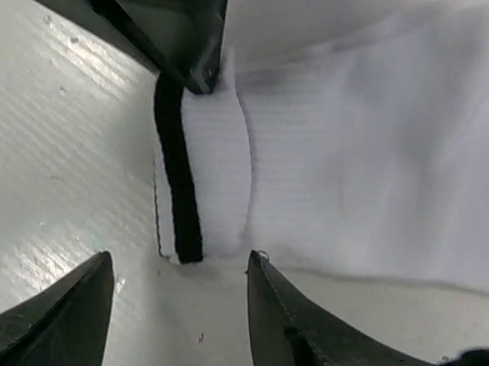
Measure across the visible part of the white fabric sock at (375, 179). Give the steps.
Actual size ~ 9.9 cm
Opposite edges: (361, 275), (401, 14)
Size in the image = sqrt((401 - 361)**2 + (275 - 14)**2) = 264 px
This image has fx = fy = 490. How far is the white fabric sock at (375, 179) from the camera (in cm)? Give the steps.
Depth = focal length * actual size / size in the image = 490 * 9.9 / 264 = 18.4 cm
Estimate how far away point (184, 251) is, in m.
0.175
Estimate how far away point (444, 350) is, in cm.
17.4
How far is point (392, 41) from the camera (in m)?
0.184
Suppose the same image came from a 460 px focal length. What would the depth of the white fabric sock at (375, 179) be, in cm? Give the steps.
Depth = focal length * actual size / size in the image = 460 * 9.9 / 264 = 17.2 cm
